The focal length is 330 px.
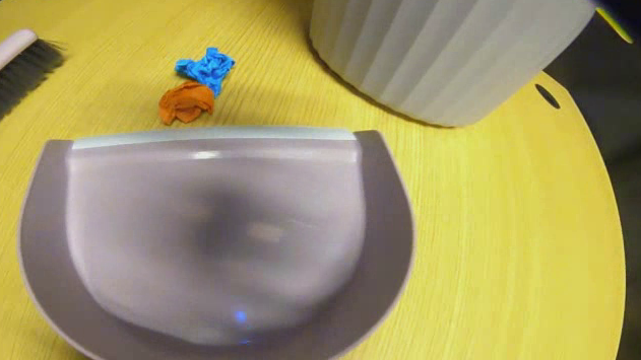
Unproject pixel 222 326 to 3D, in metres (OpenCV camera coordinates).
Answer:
(-0.045, 0.081, 0.138)

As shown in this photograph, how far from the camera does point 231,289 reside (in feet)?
0.487

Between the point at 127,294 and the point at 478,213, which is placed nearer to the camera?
the point at 127,294

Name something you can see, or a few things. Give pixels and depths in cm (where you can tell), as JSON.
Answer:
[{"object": "dustpan", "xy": [219, 243], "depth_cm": 15.8}, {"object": "wooden desktop", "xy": [499, 278]}]

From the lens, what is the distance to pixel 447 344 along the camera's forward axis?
6.91 inches

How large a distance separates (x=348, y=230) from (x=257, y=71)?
0.511ft

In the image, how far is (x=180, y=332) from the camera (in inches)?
5.12

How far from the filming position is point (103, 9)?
10.86 inches

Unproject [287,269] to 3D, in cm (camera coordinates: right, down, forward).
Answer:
(-1.6, 5.2, 16.2)

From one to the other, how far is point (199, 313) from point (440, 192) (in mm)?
187

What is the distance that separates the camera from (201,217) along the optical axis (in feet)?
0.529

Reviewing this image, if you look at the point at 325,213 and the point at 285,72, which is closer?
the point at 325,213

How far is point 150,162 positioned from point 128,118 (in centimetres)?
5.8

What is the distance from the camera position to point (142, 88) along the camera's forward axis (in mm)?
208

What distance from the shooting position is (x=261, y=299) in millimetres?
150

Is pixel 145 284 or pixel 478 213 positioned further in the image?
pixel 478 213

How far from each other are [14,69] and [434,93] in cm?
31.9

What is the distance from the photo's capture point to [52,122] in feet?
0.574
